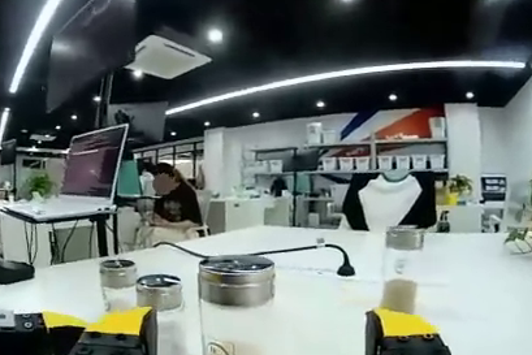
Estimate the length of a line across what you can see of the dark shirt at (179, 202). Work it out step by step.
Physical span ≈ 39.7 cm
Endpoints: (154, 200), (198, 204)
Span in pixels = √((198 - 154)² + (204 - 200)²) = 44 px
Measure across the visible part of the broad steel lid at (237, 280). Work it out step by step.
Physical span ≈ 5.0 cm
Endpoints: (199, 280), (273, 280)
Span in pixels = 273 - 199 = 74 px
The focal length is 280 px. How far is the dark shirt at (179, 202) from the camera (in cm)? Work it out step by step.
Depth = focal length · physical span / span in pixels = 280 · 39.7 / 44 = 252.6 cm
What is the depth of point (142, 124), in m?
1.930
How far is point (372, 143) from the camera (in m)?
4.917
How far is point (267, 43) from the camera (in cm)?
335.9
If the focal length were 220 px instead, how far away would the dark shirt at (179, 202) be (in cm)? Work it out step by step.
Depth = focal length · physical span / span in pixels = 220 · 39.7 / 44 = 198.5 cm
